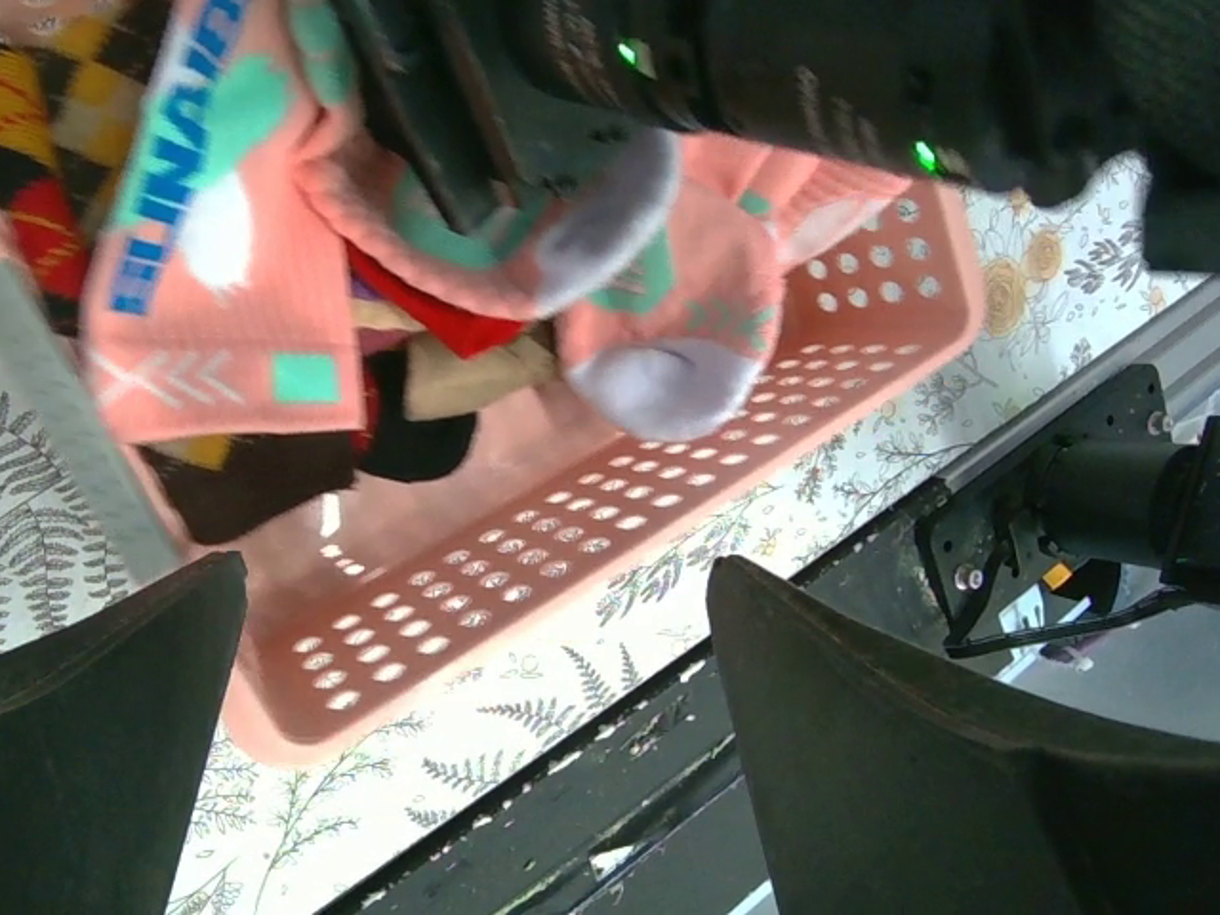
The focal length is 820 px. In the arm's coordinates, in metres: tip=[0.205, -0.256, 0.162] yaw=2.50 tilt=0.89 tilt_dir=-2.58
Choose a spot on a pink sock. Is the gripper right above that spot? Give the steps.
Pink sock: at (220, 334)
Going straight down, the gripper lands at: (328, 503)
Gap right in the image ≈ -0.035 m
Gap up in the image ≈ 0.050 m
Image right, in the arm's axes = (cos(yaw), sin(yaw)) = (cos(2.50), sin(2.50)) = (-0.801, 0.598)
Image up, in the arm's axes = (-sin(yaw), cos(yaw)) = (-0.598, -0.801)
Move = gap right · image right + gap up · image up = -0.035 · (-0.801, 0.598) + 0.050 · (-0.598, -0.801) = (-0.002, -0.061) m
Target = tip + move = (0.205, -0.256) + (-0.002, -0.061) = (0.203, -0.317) m
Distance to move = √((-0.002)² + (-0.061)²) = 0.061 m
Lined up (within 0.02 m)? 0.061 ≥ 0.02, so no
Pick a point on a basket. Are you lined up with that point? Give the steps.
Basket: at (405, 572)
Going straight down, the gripper lands at: (328, 503)
Gap right in the image ≈ 0.032 m
Gap up in the image ≈ -0.028 m
Image right, in the arm's axes = (cos(yaw), sin(yaw)) = (cos(2.50), sin(2.50)) = (-0.801, 0.598)
Image up, in the arm's axes = (-sin(yaw), cos(yaw)) = (-0.598, -0.801)
Move = gap right · image right + gap up · image up = 0.032 · (-0.801, 0.598) + (-0.028) · (-0.598, -0.801) = (-0.009, 0.042) m
Target = tip + move = (0.205, -0.256) + (-0.009, 0.042) = (0.196, -0.214) m
Distance to move = √((-0.009)² + 0.042²) = 0.043 m
Lined up (within 0.02 m)? 0.043 ≥ 0.02, so no
